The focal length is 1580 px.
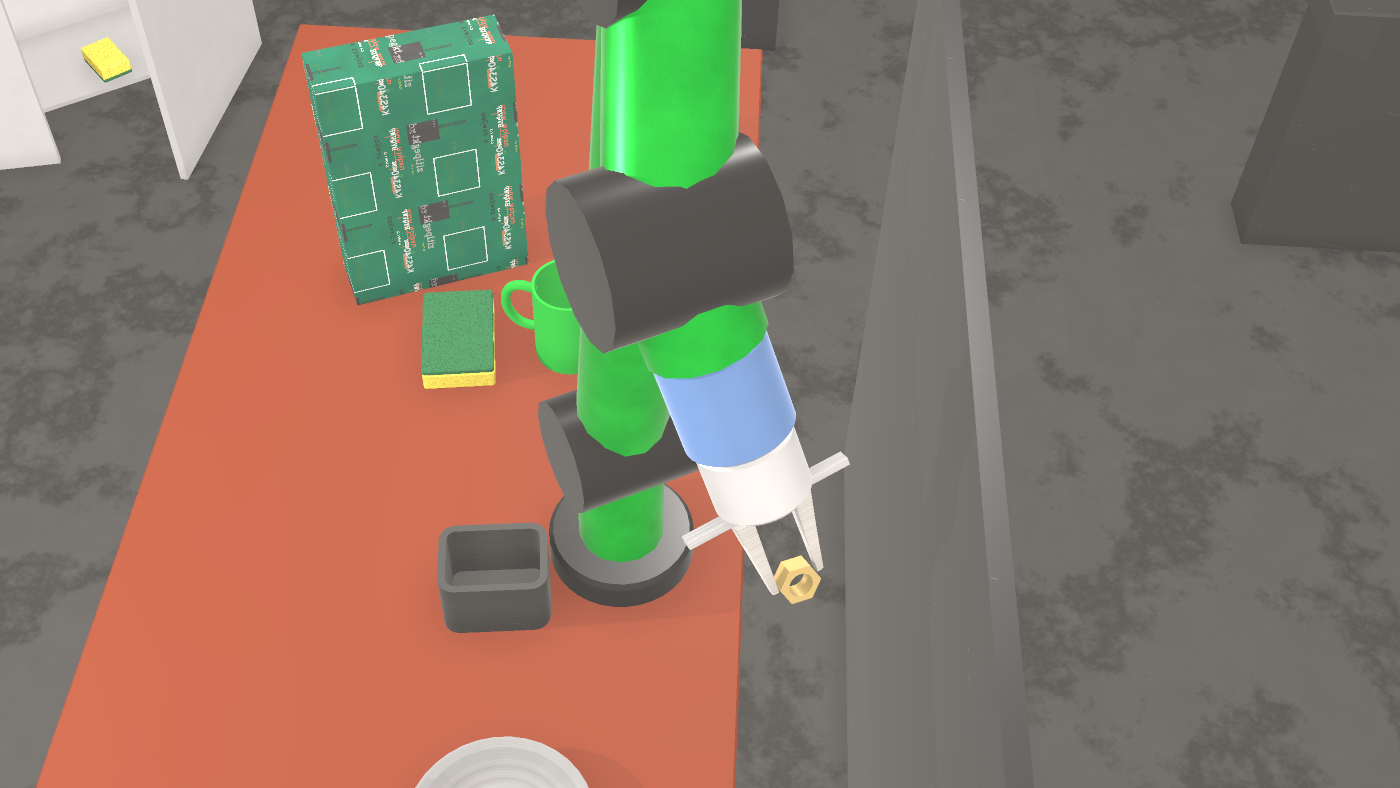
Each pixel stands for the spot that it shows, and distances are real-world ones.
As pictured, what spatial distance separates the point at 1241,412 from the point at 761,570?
188.7cm

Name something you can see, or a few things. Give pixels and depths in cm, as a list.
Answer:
- sponge (458, 339): 159.7 cm
- nut (790, 572): 102.4 cm

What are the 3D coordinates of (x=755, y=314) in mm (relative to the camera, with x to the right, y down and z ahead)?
(32, -46, 910)

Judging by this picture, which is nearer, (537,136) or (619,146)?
(619,146)

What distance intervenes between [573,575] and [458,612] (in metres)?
0.107

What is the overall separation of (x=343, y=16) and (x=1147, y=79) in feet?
5.506

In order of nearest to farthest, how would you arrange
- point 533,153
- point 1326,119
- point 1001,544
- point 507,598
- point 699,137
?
point 699,137
point 1001,544
point 507,598
point 533,153
point 1326,119

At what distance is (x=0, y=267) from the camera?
281.5 cm

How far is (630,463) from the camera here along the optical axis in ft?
4.254

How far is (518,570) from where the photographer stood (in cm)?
144.9

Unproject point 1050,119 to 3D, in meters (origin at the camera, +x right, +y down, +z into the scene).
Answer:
(0.703, -0.550, 3.164)

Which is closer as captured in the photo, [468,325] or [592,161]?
[592,161]

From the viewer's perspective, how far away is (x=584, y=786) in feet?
4.244

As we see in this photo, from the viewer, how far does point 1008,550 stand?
123.1cm

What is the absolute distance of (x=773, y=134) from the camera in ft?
10.201

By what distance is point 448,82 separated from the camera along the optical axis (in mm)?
1488

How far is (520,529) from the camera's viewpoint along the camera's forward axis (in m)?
1.402

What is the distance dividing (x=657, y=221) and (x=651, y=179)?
25mm
